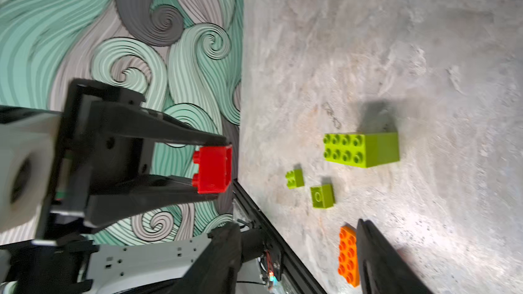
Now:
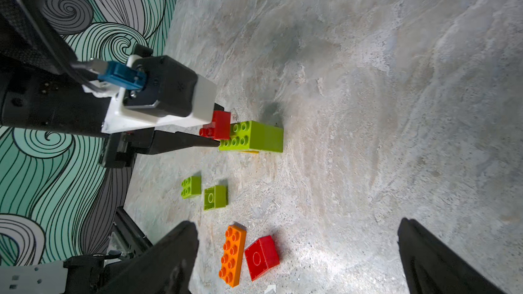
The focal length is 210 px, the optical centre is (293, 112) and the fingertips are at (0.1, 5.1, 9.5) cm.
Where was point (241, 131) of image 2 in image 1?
[352, 146]
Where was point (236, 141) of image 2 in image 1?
[348, 157]
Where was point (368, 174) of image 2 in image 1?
out of view
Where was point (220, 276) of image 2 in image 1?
[339, 272]
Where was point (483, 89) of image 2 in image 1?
out of view
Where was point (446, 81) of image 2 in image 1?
out of view
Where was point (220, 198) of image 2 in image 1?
[327, 198]
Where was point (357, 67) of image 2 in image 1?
out of view
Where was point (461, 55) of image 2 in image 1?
out of view
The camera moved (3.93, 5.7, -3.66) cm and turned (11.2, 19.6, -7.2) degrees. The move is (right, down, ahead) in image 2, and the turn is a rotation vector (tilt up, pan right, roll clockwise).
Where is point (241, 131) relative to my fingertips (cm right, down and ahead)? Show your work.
In image 1: (352, 146)
Lens distortion: small
Without the rotation = (352, 146) rotated by (-11.2, -19.6, 7.2) degrees = (272, 191)
Shift in y = 191 - 131 = 60 px
Pixels from centre = 191 - 112 = 79 px
Depth = (focal length * move down - pixels from centre * move ahead) / shift = (210 * 5.7 - 79 * (-3.66)) / 60 = (1197 - (-289.14)) / 60 = 1486.14 / 60 = 24.8 cm
Right of the camera = (x - centre x) * depth / focal length = (241 - 293) * 24.8 / 210 = -6.1 cm
Down from the camera = (y - centre y) * depth / focal length = (131 - 112) * 24.8 / 210 = 2.2 cm
Offset = (right, down, depth) - fingertips = (-6.1, 2.2, 24.8) - (0.1, 5.1, 9.5) = (-6.2, -2.9, 15.3) cm
Between the fingers? no
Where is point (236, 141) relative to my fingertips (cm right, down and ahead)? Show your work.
In image 1: (348, 157)
Lens distortion: small
Without the rotation = (348, 157) rotated by (-11.2, -19.6, 7.2) degrees = (267, 203)
Shift in y = 203 - 141 = 62 px
Pixels from centre = 203 - 112 = 91 px
Depth = (focal length * move down - pixels from centre * move ahead) / shift = (210 * 5.7 - 91 * (-3.66)) / 62 = (1197 - (-333.06)) / 62 = 1530.06 / 62 = 24.7 cm
Right of the camera ≈ -6.7 cm
Down from the camera ≈ 3.2 cm
Offset = (right, down, depth) - fingertips = (-6.7, 3.2, 24.7) - (0.1, 5.1, 9.5) = (-6.8, -1.9, 15.2) cm
Between the fingers? no
